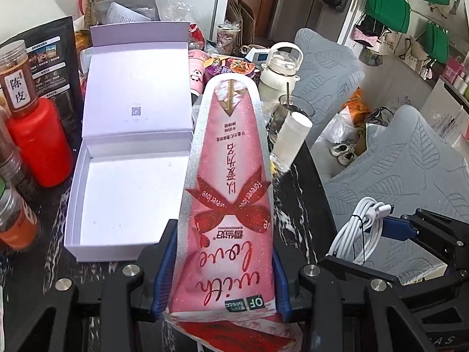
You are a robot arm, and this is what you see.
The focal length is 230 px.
distance from camera to the pink pouch at 222,272? Report lengths in mm.
83 mm
I need the width of the pink pouch at 222,272. Report lengths in mm.
39 mm
depth of the box at 132,161
Report lengths in mm.
437 mm
